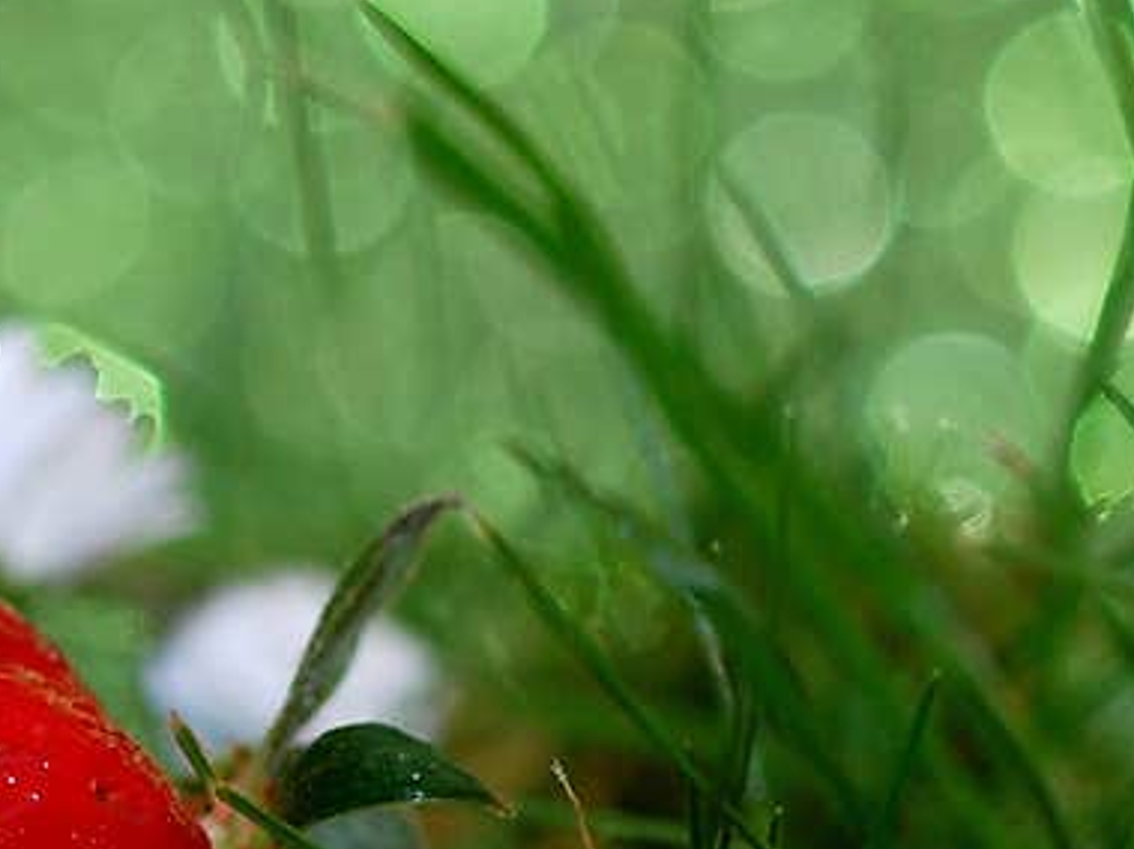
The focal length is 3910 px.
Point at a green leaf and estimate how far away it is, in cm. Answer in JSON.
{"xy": [354, 614], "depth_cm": 13.0}
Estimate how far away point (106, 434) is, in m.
0.16
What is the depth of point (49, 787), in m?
0.12
